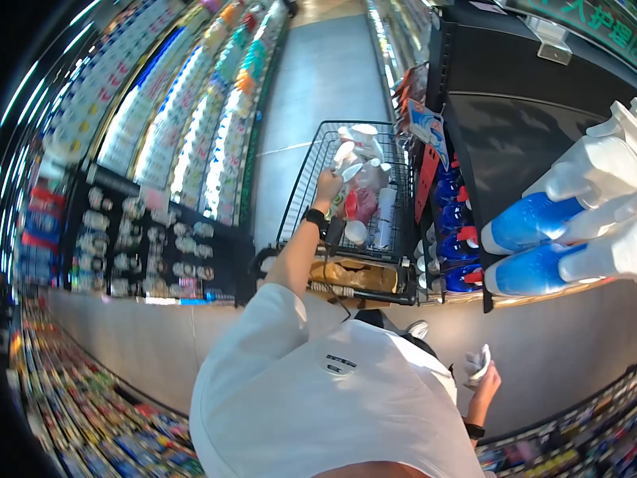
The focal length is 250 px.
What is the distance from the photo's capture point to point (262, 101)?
2059 mm

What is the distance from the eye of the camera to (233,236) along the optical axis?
5.438ft

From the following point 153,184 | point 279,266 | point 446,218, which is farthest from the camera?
point 153,184

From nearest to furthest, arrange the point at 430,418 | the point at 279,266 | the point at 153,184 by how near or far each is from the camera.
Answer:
1. the point at 430,418
2. the point at 279,266
3. the point at 153,184

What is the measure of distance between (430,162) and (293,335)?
569 millimetres

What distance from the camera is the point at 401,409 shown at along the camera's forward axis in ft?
0.69

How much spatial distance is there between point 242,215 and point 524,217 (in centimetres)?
176.3

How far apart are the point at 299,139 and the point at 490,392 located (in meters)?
1.99

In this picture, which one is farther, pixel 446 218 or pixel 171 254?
pixel 171 254

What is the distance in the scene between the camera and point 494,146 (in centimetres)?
31.3

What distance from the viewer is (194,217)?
53.30 inches

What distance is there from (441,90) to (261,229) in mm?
1590

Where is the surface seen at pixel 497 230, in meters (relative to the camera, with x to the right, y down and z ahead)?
(0.211, -0.011, 0.235)

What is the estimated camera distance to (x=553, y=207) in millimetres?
144

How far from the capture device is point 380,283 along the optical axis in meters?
0.92

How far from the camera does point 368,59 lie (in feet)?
5.70

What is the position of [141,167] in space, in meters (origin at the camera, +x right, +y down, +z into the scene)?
(-0.908, -0.357, 0.956)

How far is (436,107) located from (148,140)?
1294mm

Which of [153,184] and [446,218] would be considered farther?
[153,184]

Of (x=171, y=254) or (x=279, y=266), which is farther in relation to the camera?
(x=171, y=254)

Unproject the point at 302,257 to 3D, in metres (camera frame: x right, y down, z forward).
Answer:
(-0.031, 0.035, 0.457)

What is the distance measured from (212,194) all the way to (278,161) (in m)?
0.68

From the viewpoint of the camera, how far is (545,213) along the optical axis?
15.5 centimetres
